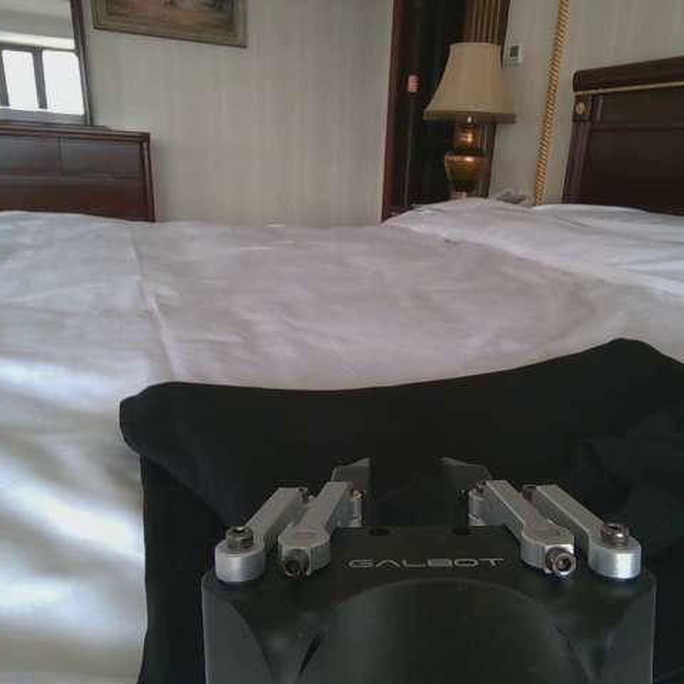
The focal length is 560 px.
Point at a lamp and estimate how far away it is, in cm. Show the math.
Pixel: (472, 96)
Opposite edges: (453, 44), (481, 169)
Span in the image = √((481 - 453)² + (169 - 44)²) = 128 px
True span ≈ 56.3 cm
Distance from the camera = focal length · true span / span in the image = 560 · 56.3 / 128 = 246.3 cm
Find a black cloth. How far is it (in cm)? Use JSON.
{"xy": [676, 452], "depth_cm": 34.3}
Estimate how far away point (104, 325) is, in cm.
60.1
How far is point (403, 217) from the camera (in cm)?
196.3
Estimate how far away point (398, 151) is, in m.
3.78
